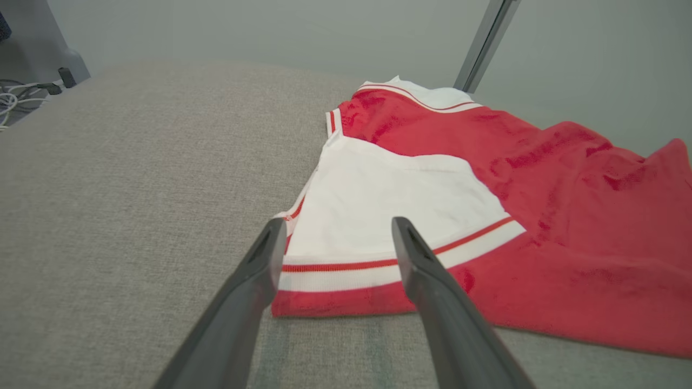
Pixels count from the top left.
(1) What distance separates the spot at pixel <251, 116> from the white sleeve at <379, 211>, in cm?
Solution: The segment joining the spot at pixel <251, 116> and the white sleeve at <379, 211> has a length of 16.6 centimetres.
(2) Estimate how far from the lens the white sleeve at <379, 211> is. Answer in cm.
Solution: The distance between the lens and the white sleeve at <379, 211> is 18.0 centimetres.
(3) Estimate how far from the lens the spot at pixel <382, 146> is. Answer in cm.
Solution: By my estimate, the spot at pixel <382, 146> is 23.4 centimetres from the camera.
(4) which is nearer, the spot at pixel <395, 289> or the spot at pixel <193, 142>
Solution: Looking at the spot at pixel <395, 289> and the spot at pixel <193, 142>, what sits nearer the lens is the spot at pixel <395, 289>.
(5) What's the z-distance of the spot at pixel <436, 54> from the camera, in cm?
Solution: The spot at pixel <436, 54> has a depth from the camera of 63.9 centimetres.
